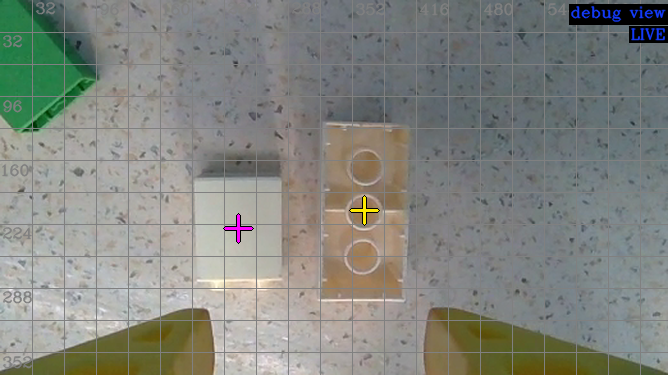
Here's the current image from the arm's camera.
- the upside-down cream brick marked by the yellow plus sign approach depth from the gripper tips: 82 mm.
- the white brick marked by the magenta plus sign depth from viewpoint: 181 mm.
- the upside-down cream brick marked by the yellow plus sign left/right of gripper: Right.
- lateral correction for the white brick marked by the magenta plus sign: 28 mm left.
